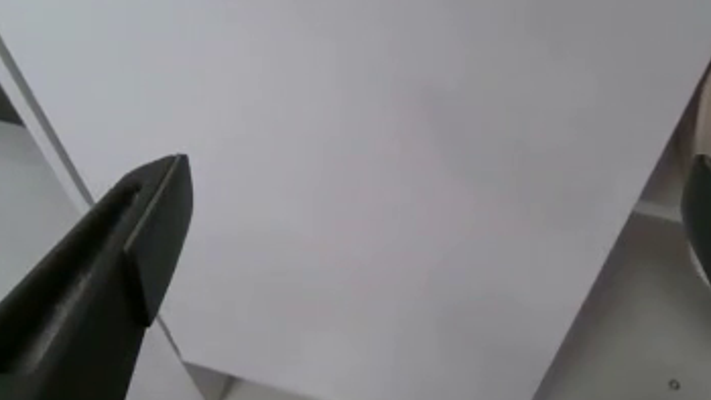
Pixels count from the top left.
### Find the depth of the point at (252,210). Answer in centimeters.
35.7

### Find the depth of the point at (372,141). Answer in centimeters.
29.0

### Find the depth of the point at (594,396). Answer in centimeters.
54.9

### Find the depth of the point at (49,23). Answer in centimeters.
28.9

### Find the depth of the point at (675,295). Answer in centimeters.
59.5

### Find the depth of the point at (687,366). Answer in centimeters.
56.0

